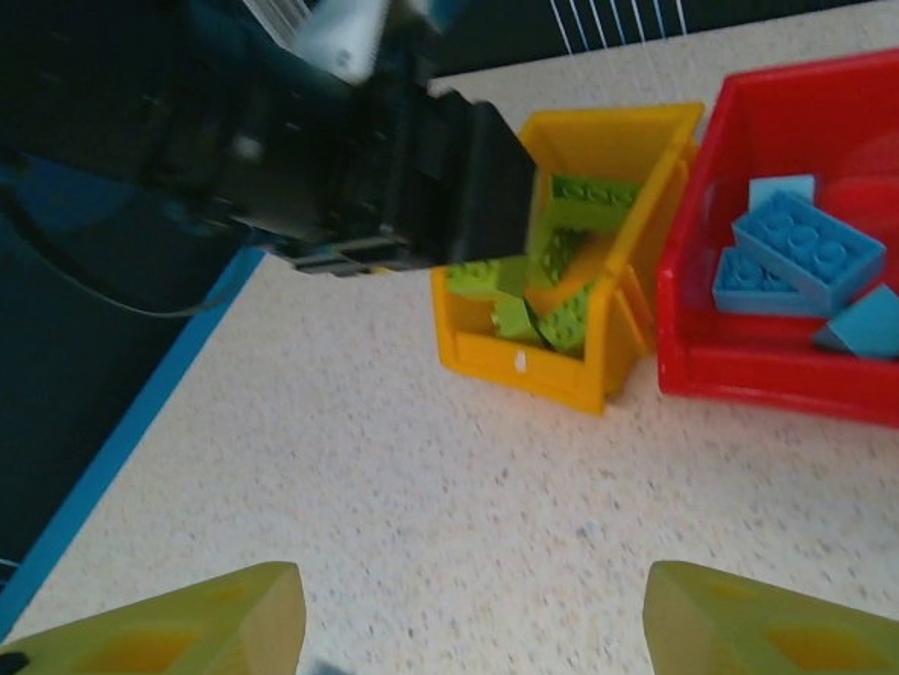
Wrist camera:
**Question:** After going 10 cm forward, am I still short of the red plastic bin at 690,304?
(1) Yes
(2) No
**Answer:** 1

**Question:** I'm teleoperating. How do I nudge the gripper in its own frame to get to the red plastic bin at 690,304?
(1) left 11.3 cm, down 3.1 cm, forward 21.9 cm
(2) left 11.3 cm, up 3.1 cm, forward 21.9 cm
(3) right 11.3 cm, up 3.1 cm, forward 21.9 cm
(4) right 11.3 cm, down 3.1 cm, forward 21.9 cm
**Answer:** 4

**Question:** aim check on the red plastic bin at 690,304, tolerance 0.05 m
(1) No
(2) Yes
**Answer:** 1

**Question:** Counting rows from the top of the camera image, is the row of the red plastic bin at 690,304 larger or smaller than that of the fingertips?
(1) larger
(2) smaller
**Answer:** 2

